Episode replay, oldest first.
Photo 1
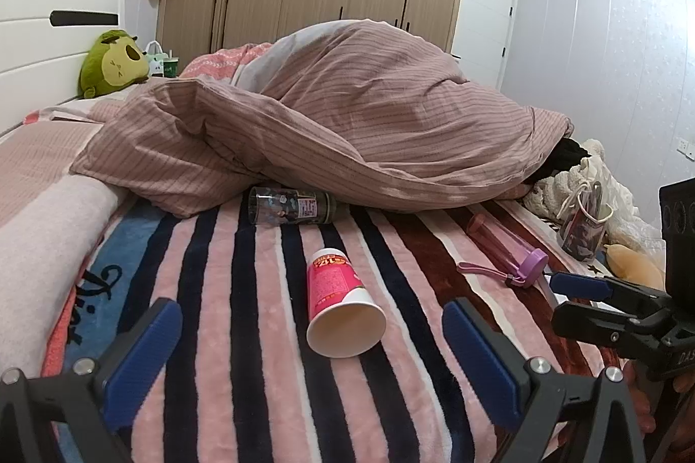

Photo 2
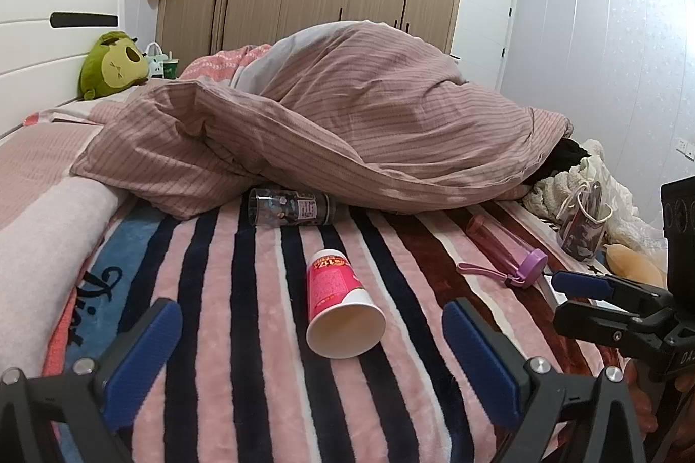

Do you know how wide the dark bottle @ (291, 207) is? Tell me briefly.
Edge to edge, the dark bottle @ (291, 207) spans 2.3 inches.
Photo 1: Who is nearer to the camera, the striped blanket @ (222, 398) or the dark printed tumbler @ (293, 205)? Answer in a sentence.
The striped blanket @ (222, 398) and the dark printed tumbler @ (293, 205) differ in depth, and the closer of them is the striped blanket.
